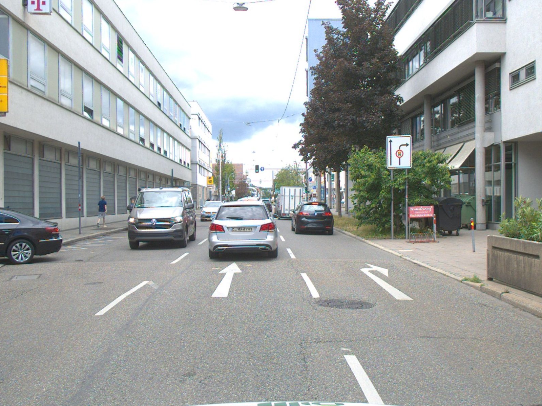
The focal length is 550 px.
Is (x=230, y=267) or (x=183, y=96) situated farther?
(x=183, y=96)

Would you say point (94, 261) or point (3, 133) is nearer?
point (94, 261)

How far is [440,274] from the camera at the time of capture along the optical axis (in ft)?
37.8

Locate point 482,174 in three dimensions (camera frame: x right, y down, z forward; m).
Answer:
(9.19, -1.20, 23.71)

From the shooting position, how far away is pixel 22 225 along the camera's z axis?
1442 cm

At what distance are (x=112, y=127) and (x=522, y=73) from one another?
23659 mm

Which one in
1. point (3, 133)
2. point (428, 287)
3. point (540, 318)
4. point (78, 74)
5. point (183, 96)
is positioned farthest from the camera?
point (183, 96)

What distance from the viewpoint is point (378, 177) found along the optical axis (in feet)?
67.0

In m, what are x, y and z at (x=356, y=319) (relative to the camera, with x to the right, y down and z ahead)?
(1.10, 1.43, 7.00)

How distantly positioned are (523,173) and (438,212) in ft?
15.4

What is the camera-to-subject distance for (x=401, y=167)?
66.7 feet

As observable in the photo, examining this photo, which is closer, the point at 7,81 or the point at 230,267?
the point at 230,267

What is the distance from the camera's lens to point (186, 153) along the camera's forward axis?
68229 millimetres

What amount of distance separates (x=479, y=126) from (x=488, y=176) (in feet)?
10.9

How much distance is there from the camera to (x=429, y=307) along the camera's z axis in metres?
8.03

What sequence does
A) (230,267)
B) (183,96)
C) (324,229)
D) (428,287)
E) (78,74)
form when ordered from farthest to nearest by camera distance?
1. (183,96)
2. (78,74)
3. (324,229)
4. (230,267)
5. (428,287)

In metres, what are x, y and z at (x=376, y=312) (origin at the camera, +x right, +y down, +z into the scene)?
(1.45, 1.44, 7.53)

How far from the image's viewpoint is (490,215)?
24.4 metres

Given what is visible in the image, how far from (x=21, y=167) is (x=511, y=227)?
62.7 ft

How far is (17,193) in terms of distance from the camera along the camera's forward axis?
2263cm

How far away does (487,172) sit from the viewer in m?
23.8

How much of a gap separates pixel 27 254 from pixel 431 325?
11.1 m

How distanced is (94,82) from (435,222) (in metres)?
20.6
